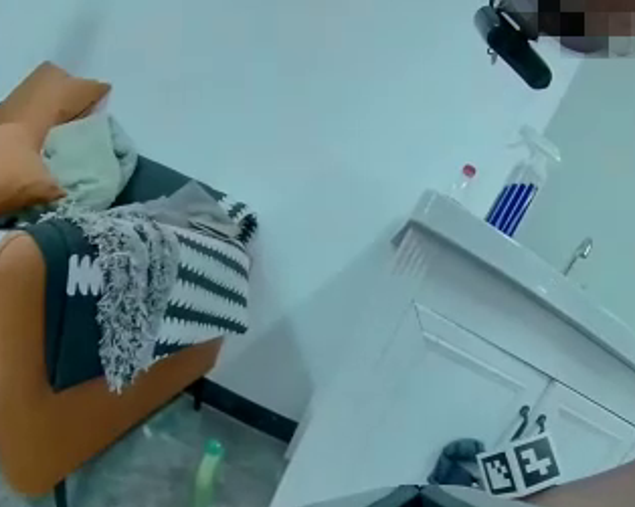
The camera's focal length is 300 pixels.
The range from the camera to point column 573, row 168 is 35.7 inches.
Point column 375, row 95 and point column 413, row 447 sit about 36.8 inches from each other.
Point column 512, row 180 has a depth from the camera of 17.3 inches.
